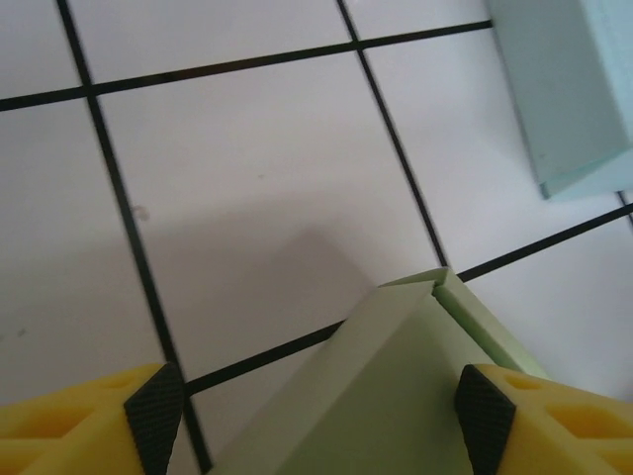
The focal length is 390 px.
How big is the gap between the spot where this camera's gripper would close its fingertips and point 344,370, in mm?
7

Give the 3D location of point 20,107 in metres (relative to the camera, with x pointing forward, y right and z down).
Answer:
(0.120, -0.091, -0.041)

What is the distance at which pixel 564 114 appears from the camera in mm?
147

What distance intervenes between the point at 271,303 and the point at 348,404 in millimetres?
48

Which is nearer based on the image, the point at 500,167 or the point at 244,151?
the point at 244,151

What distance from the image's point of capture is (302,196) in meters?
0.138

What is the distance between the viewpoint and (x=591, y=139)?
13.8cm

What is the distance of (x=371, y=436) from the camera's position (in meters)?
0.087

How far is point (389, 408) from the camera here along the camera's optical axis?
90mm

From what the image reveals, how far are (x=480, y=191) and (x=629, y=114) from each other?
52 millimetres

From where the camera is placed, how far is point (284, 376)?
0.124 m

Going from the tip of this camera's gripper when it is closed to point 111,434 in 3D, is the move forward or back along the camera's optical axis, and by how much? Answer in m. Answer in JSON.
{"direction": "back", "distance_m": 0.029}

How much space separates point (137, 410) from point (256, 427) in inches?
2.00

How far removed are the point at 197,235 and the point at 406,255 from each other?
0.074 meters

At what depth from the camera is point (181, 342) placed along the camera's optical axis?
0.389ft

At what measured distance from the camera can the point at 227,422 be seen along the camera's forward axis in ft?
0.386

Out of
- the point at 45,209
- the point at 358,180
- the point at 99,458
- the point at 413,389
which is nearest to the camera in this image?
the point at 99,458

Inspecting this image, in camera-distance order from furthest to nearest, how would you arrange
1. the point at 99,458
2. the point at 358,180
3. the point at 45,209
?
the point at 358,180 → the point at 45,209 → the point at 99,458

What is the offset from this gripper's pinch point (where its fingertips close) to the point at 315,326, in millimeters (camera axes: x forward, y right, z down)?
(36, -1, -6)

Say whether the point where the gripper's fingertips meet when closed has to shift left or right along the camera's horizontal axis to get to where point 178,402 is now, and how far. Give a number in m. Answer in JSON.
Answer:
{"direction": "left", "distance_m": 0.034}

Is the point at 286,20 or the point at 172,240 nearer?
the point at 172,240

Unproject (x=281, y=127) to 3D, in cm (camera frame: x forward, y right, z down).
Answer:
(14.1, -1.2, -4.0)

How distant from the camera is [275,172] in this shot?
5.38 inches

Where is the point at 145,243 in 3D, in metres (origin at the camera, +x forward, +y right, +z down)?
(0.122, -0.053, 0.001)

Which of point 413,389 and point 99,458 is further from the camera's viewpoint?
point 413,389

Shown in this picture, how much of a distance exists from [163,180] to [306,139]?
0.051 m

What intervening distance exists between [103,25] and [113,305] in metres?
0.094
